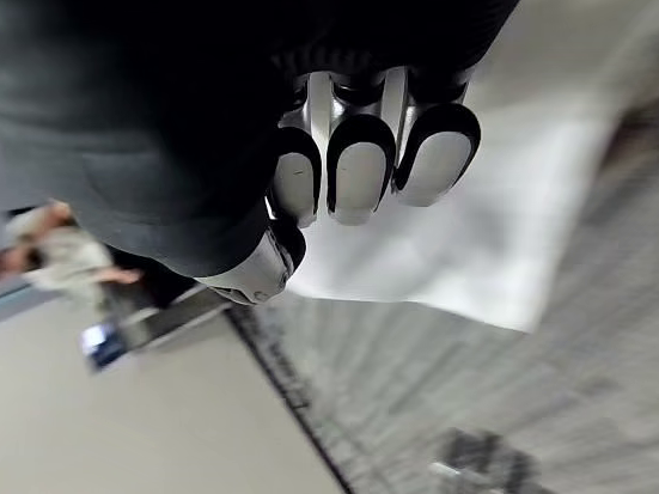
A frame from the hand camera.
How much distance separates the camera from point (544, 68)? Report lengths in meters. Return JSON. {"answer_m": 0.220}
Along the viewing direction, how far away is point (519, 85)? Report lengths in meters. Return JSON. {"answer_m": 0.227}
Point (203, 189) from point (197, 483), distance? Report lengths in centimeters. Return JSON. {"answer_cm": 241.4}
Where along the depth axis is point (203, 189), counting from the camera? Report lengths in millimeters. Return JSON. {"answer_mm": 60}
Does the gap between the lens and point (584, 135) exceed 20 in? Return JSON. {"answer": false}
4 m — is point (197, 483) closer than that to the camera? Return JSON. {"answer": true}
